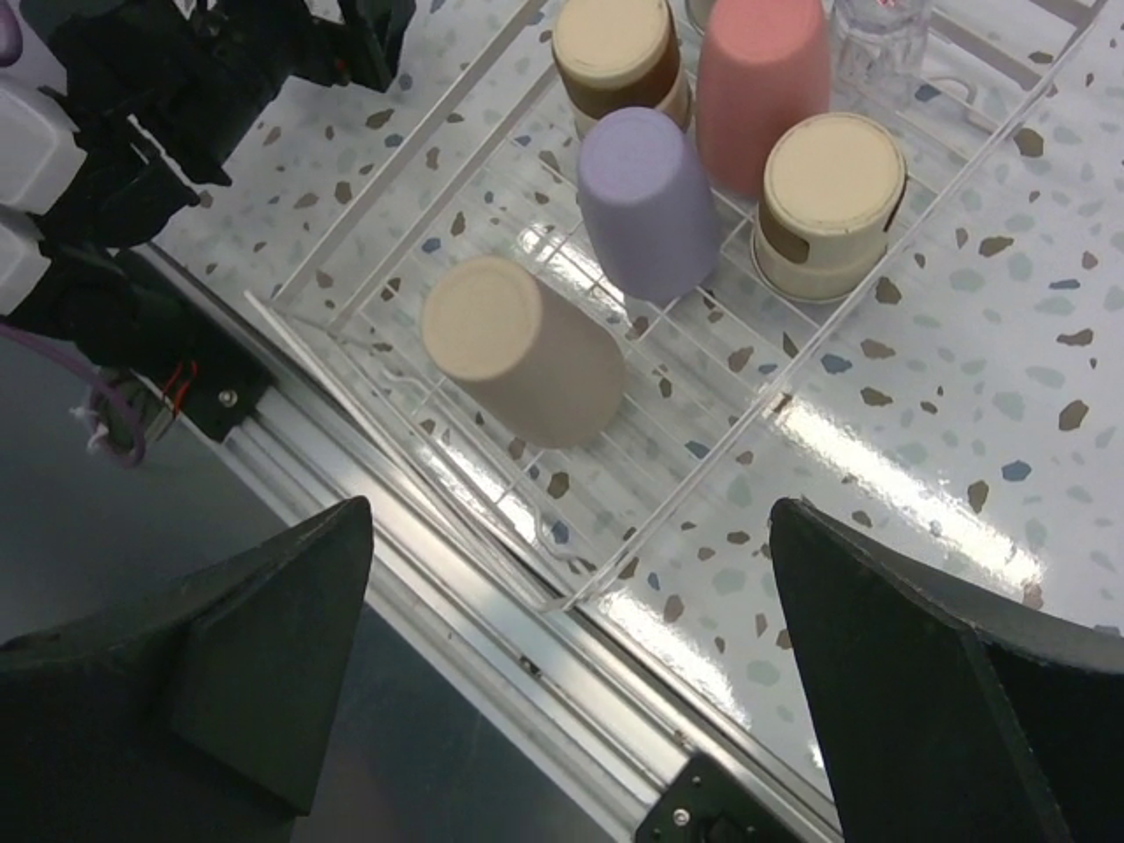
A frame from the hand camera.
How far into the scene is the dish rack, counting from the camera? Use a full sentence. From the viewpoint of this photo, the dish rack is 0.457 meters away.
Measure the width of the lavender cup located at (645, 201) from the image. Use a full sentence. A gripper closing on the lavender cup located at (645, 201) needs an opening of about 0.066 meters.
For a 0.028 meters opening, is the beige cup located at (510, 341) narrow enough? no
What's the depth of the beige cup located at (510, 341) in this frame? Use a full sentence. The beige cup located at (510, 341) sits 0.308 meters from the camera.
